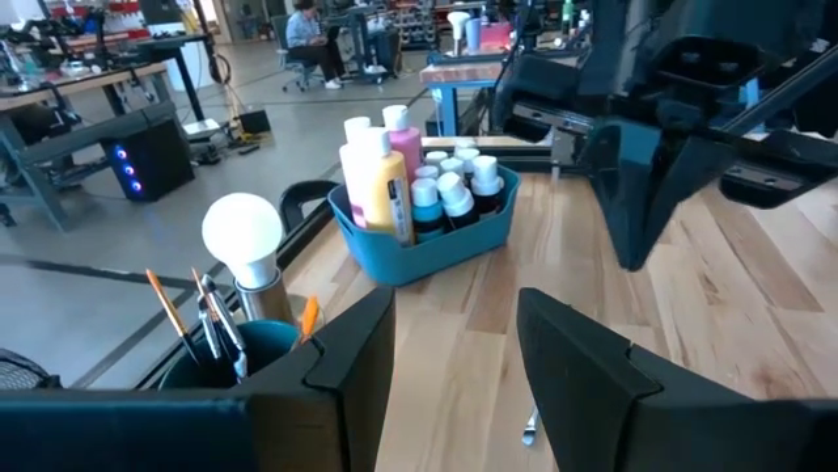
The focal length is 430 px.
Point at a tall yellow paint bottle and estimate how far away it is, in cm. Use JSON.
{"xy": [385, 203], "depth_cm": 41.6}
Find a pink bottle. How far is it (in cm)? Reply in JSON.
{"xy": [406, 137], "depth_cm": 46.3}
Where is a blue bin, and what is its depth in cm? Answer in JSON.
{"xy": [394, 264], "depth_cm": 43.7}
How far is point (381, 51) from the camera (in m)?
5.150
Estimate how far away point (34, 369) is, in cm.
113.3
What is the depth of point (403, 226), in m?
0.434
